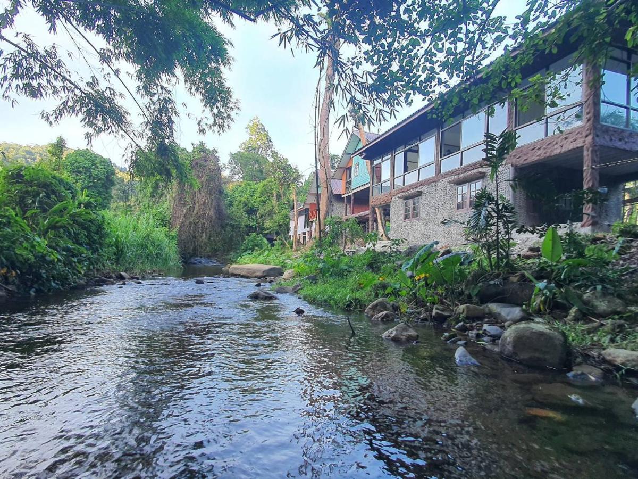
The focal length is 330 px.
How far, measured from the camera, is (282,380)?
8.69 ft

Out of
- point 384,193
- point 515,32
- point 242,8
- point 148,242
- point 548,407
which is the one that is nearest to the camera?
point 548,407

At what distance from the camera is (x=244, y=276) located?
1499 centimetres

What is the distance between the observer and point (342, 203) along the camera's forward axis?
28.0 m

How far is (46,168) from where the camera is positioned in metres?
8.73

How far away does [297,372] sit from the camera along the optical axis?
284 cm

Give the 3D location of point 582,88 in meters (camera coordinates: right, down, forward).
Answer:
(7.10, -4.06, 9.02)

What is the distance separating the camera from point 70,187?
917 cm

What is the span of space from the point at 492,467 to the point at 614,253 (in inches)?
180

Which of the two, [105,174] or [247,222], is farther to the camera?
[247,222]

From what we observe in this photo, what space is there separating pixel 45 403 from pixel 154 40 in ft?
19.2

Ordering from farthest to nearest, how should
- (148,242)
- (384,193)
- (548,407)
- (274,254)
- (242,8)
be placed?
(274,254), (384,193), (148,242), (242,8), (548,407)

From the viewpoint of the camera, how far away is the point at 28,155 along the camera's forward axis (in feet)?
97.5

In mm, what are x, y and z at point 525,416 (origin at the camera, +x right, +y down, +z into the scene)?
(1305, 1119, 2119)

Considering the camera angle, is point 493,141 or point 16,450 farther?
point 493,141

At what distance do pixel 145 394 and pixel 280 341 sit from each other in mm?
1710

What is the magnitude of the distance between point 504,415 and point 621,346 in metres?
1.90

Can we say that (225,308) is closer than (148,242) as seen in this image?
Yes

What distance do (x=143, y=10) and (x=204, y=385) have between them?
6.02 m

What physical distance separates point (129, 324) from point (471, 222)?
17.0 feet

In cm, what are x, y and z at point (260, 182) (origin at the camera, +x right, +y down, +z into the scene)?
(-547, -532, 3145)

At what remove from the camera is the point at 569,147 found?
30.3ft

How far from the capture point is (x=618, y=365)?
2.92 m
